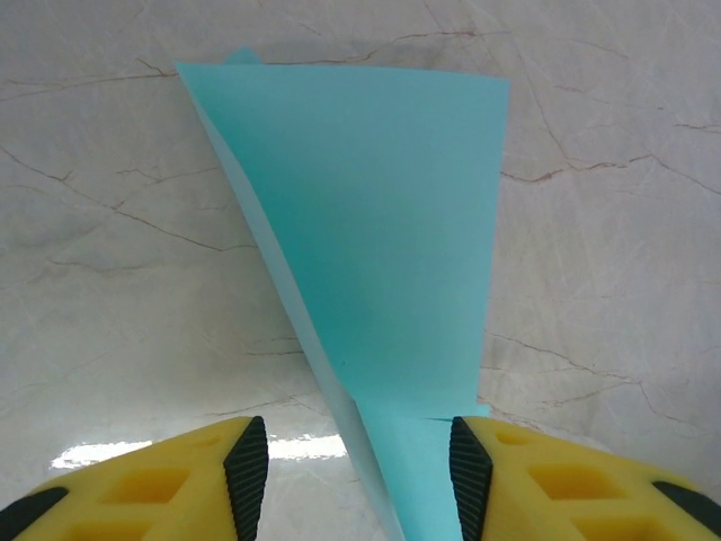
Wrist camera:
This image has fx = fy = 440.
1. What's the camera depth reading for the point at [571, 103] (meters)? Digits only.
0.154
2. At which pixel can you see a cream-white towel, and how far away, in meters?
Not found.
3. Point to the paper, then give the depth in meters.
[383, 225], 0.137 m
